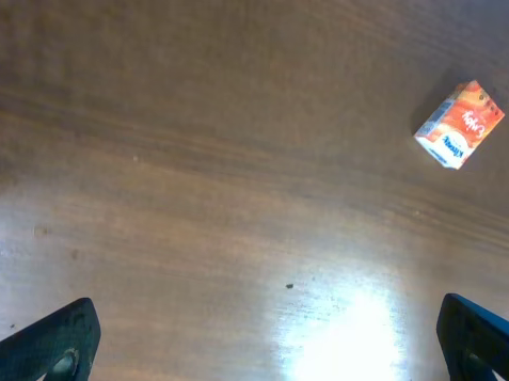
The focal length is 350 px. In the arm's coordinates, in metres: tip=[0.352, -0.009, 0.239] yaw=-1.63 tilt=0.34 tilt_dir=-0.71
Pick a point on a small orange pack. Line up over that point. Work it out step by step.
Small orange pack: pixel (467, 115)
Spot straight below the gripper: (216, 179)
Gap right in the picture ≈ 0.249 m
Gap up in the picture ≈ 0.063 m
Picture right, in the arm's axes = (cos(yaw), sin(yaw)) = (cos(-1.63), sin(-1.63)) = (-0.059, -0.998)
Picture up, in the arm's axes = (-sin(yaw), cos(yaw)) = (0.998, -0.059)
Move = gap right × picture right + gap up × picture up = 0.249 × (-0.059, -0.998) + 0.063 × (0.998, -0.059) = (0.048, -0.252) m
New position = tip + move = (0.352, -0.009) + (0.048, -0.252) = (0.400, -0.261) m
Length of the move = √(0.048² + (-0.252)²) = 0.257 m
Lined up already (within 0.02 m)? 0.257 ≥ 0.02, so no
